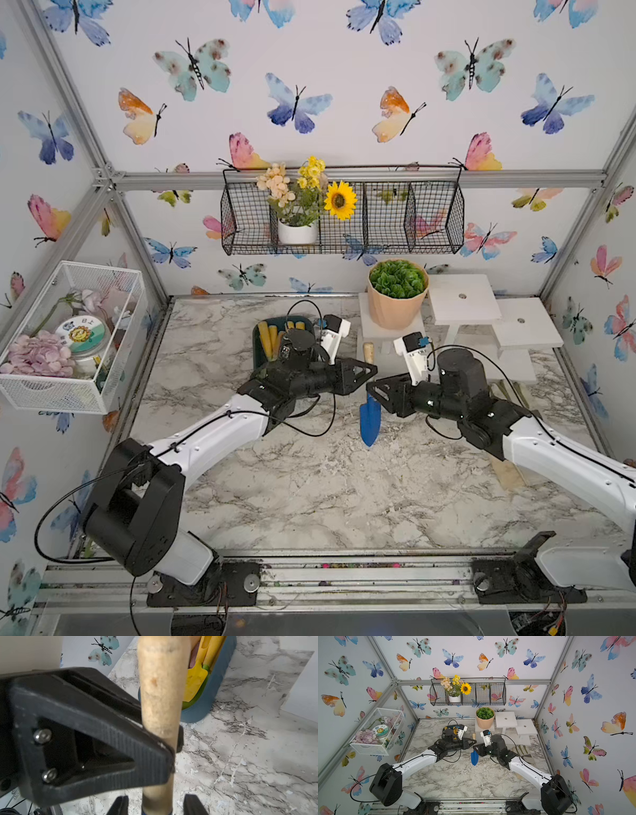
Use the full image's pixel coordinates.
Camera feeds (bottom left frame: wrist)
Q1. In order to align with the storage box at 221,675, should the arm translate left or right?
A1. right

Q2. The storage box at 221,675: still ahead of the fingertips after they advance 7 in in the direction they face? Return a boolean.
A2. true

